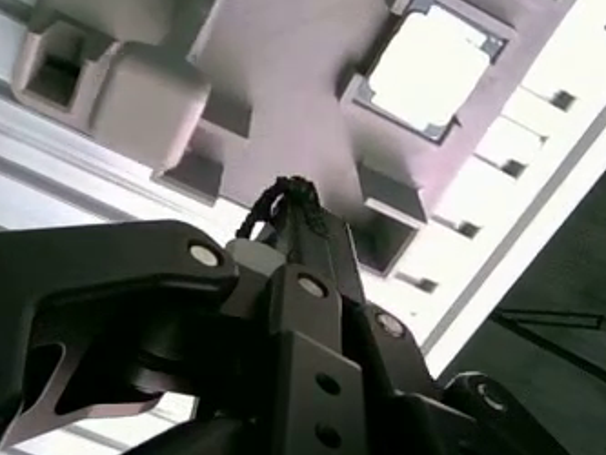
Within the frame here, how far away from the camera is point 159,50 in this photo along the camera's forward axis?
0.700 ft

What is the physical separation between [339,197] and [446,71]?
0.275 feet

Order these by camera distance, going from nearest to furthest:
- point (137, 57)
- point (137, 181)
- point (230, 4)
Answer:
point (137, 57), point (230, 4), point (137, 181)

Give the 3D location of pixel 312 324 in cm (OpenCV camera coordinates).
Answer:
(0.1, 1.5, 11.2)

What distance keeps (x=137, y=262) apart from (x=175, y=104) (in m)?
0.112

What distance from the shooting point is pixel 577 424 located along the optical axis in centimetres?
155.9

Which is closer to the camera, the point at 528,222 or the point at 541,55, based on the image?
the point at 541,55

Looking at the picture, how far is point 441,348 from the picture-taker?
0.430 meters

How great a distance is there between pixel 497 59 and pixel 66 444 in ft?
1.153

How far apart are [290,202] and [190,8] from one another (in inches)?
6.66

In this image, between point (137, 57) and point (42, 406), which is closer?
point (42, 406)

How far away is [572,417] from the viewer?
1548mm

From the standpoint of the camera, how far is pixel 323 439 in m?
0.088

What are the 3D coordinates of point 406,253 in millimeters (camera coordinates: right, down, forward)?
(49, 13, 348)

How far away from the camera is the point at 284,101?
0.353 m

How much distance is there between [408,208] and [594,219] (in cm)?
110.8

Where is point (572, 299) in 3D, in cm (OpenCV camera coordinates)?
(52.1, 14.1, 142.6)

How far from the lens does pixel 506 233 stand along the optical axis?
399mm

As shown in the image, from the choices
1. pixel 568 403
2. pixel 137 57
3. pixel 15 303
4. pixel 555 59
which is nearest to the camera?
pixel 15 303

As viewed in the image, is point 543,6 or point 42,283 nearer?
point 42,283

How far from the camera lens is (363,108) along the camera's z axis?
1.126ft

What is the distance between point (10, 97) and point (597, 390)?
1442mm

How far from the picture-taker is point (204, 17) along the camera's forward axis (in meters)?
0.285
